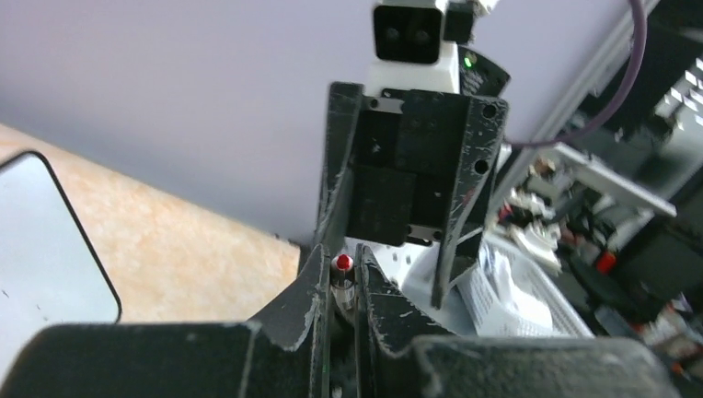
[request] Checking: how far is the surface at [109, 266] from my camera right now? (Unit: meters)
[reply] Around 0.533 m.
[request] Checking: how far is the surface at [108, 5] from my camera right now? (Unit: meters)
[reply] Around 0.662 m.
[request] Checking: how far is the surface at [11, 168] from my camera right now? (Unit: meters)
[reply] Around 0.323 m.
[request] Checking: how far is the surface at [182, 14] from my camera right now? (Unit: meters)
[reply] Around 0.672 m.
[request] Checking: how far is the surface at [275, 248] from my camera right now? (Unit: meters)
[reply] Around 0.763 m.
[request] Checking: how far is the surface at [233, 24] from my camera right now? (Unit: meters)
[reply] Around 0.682 m.
